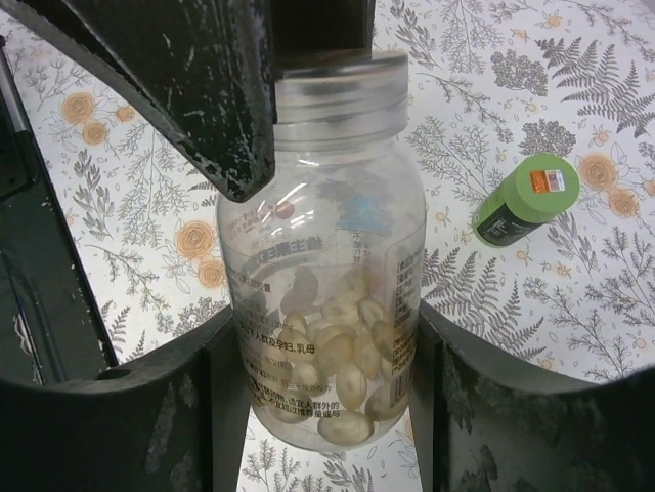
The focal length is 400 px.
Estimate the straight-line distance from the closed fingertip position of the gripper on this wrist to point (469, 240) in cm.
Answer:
29.4

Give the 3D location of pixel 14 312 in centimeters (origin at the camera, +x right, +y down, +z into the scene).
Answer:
(-31.3, 6.1, 39.2)

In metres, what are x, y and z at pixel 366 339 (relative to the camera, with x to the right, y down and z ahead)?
(0.008, 0.021, 0.095)

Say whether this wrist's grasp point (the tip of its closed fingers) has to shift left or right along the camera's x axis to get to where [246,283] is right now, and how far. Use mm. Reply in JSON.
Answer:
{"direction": "left", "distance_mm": 19}

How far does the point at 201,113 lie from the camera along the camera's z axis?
2.62 inches

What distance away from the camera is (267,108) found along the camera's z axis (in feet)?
0.212

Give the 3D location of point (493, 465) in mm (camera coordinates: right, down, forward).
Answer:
(27, 35, 65)

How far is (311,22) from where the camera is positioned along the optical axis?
97mm

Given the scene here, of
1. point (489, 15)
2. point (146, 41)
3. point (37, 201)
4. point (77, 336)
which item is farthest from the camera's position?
point (489, 15)

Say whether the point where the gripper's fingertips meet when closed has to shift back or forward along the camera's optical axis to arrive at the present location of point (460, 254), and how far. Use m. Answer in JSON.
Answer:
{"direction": "forward", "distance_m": 0.253}

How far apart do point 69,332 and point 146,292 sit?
0.272 ft

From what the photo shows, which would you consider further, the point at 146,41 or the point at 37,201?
the point at 37,201

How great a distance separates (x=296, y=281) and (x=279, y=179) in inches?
0.90

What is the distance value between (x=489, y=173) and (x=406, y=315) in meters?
0.366

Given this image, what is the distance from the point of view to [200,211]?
0.419 meters

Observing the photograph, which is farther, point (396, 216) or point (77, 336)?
point (77, 336)

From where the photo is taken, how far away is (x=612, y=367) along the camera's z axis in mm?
372

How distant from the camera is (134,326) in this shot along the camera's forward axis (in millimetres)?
391

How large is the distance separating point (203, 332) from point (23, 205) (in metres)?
0.440

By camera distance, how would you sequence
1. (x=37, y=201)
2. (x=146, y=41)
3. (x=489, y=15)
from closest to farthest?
1. (x=146, y=41)
2. (x=37, y=201)
3. (x=489, y=15)

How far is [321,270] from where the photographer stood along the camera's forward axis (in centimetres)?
9.0

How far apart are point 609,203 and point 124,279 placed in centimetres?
50.4

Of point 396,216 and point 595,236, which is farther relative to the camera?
point 595,236

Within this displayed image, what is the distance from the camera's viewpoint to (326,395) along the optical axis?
0.096 meters

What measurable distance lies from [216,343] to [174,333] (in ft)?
1.065

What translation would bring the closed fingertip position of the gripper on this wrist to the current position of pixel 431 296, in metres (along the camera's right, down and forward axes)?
(0.099, 0.026, 0.243)

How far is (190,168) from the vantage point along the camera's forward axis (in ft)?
1.415
